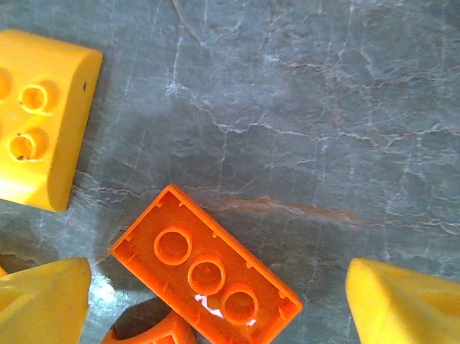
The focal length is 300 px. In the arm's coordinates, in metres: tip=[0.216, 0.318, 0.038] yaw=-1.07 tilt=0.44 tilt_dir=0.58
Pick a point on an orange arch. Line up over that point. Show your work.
Orange arch: pixel (148, 334)
Going straight down, the gripper lands at: (221, 258)
Error right in the image: about -0.025 m
Error up in the image: about -0.025 m
Image right, in the arm's axes = (cos(yaw), sin(yaw)) = (cos(-1.07), sin(-1.07)) = (0.480, -0.877)
Image up, in the arm's axes = (-sin(yaw), cos(yaw)) = (0.877, 0.480)
Move = error right * image right + error up * image up = -0.025 * (0.480, -0.877) + (-0.025) * (0.877, 0.480) = (-0.034, 0.010) m
New position = tip + move = (0.216, 0.318) + (-0.034, 0.010) = (0.182, 0.328) m
Length of the move = sqrt((-0.034)^2 + 0.010^2) = 0.035 m
Lined up already (within 0.02 m)? 0.035 >= 0.02, so no
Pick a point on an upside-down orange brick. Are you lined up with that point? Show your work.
Upside-down orange brick: pixel (208, 274)
Going straight down, the gripper lands at: (221, 258)
Error right in the image: about -0.005 m
Error up in the image: about -0.007 m
Image right, in the arm's axes = (cos(yaw), sin(yaw)) = (cos(-1.07), sin(-1.07)) = (0.480, -0.877)
Image up, in the arm's axes = (-sin(yaw), cos(yaw)) = (0.877, 0.480)
Move = error right * image right + error up * image up = -0.005 * (0.480, -0.877) + (-0.007) * (0.877, 0.480) = (-0.009, 0.001) m
New position = tip + move = (0.216, 0.318) + (-0.009, 0.001) = (0.207, 0.319) m
Length of the move = sqrt((-0.009)^2 + 0.001^2) = 0.009 m
Lined up (within 0.02 m)? 0.009 < 0.02, so yes
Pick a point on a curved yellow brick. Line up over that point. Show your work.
Curved yellow brick: pixel (28, 117)
Going straight down, the gripper lands at: (221, 258)
Error right in the image: about -0.062 m
Error up in the image: about 0.050 m
Image right, in the arm's axes = (cos(yaw), sin(yaw)) = (cos(-1.07), sin(-1.07)) = (0.480, -0.877)
Image up, in the arm's axes = (-sin(yaw), cos(yaw)) = (0.877, 0.480)
Move = error right * image right + error up * image up = -0.062 * (0.480, -0.877) + 0.050 * (0.877, 0.480) = (0.014, 0.078) m
New position = tip + move = (0.216, 0.318) + (0.014, 0.078) = (0.230, 0.396) m
Length of the move = sqrt(0.014^2 + 0.078^2) = 0.079 m
Lined up already (within 0.02 m)? 0.079 >= 0.02, so no
